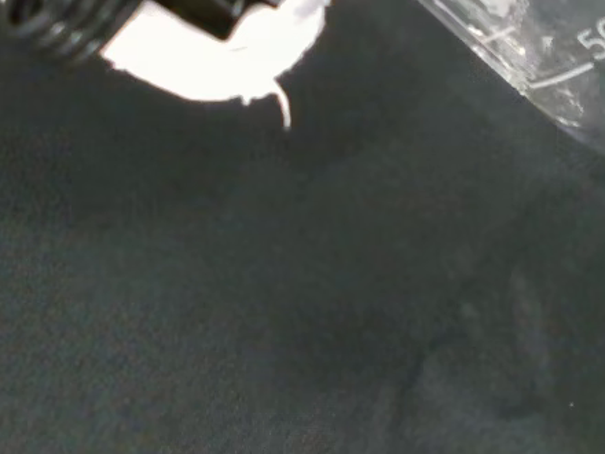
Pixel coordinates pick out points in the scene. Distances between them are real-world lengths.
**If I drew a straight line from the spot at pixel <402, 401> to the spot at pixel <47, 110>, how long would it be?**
13.3 centimeters.

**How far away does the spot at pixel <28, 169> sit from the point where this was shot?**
23.6 centimeters.

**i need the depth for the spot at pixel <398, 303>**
25.3 centimeters.

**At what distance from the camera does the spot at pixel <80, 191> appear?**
23.9 centimeters.

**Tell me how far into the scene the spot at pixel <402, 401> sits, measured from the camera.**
25.5 centimeters.

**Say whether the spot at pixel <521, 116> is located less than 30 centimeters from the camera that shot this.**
Yes.

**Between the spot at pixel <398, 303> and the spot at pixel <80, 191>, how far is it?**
9.8 centimeters.

